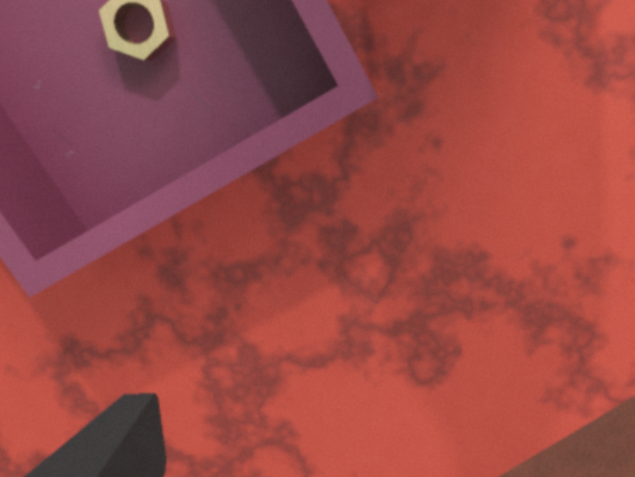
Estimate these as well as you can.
Under 10 cm from the camera, the nut @ [117, 24]? Format: JSON
=> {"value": false}
What distance is there between the spot at [494, 181] and the tray @ [96, 108] in centimetres? Format: JSON
=> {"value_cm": 11.7}
If you stretched a string from the spot at [567, 372] straight to the nut @ [117, 24], how long would it be in centimetres? Format: JSON
=> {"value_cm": 16.9}
How far are the spot at [21, 274] and the spot at [466, 86] from each other in centimetres? Format: JSON
=> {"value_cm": 12.9}
Please tell me the depth of the tray @ [96, 108] as seen from the camera. (in centimetres) Format: JSON
=> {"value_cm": 18.6}
Which is closer to where the photo was taken from, the spot at [21, 274] or the spot at [494, 181]? Format: JSON
=> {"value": "spot at [21, 274]"}
Please tell me whether the spot at [346, 448] or the spot at [466, 86] is farther from the camera. Format: JSON
=> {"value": "spot at [346, 448]"}
Does the spot at [274, 173] lie beyond 40 cm of the camera? Format: JSON
=> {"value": false}
